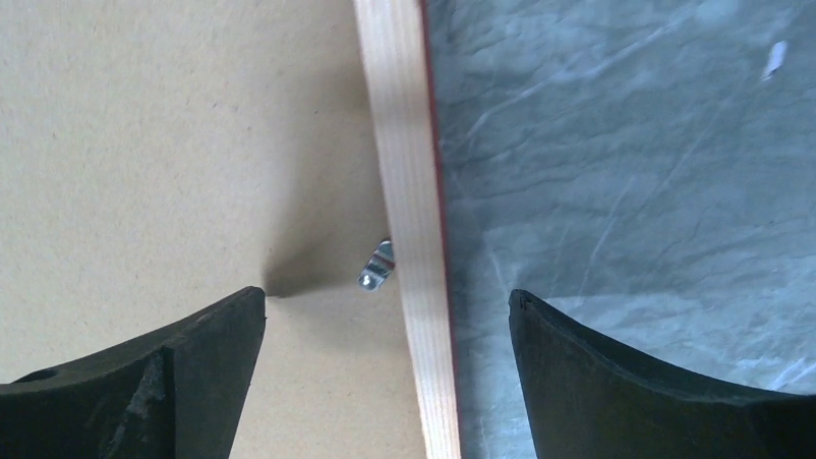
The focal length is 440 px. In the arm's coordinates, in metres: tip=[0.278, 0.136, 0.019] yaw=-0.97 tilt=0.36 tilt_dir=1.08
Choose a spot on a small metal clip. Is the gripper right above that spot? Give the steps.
Small metal clip: at (380, 265)
Spot straight below the gripper: (389, 284)
Offset right in the image: about -0.003 m
Offset up in the image: about 0.008 m
Image right, in the arm's axes = (cos(yaw), sin(yaw)) = (cos(-0.97), sin(-0.97)) = (0.565, -0.825)
Image up, in the arm's axes = (-sin(yaw), cos(yaw)) = (0.825, 0.565)
Move = offset right * image right + offset up * image up = -0.003 * (0.565, -0.825) + 0.008 * (0.825, 0.565) = (0.005, 0.007) m
Target = tip + move = (0.278, 0.136) + (0.005, 0.007) = (0.283, 0.143) m
Length of the move = sqrt(0.005^2 + 0.007^2) = 0.009 m
Lined up (within 0.02 m)? 0.009 < 0.02, so yes
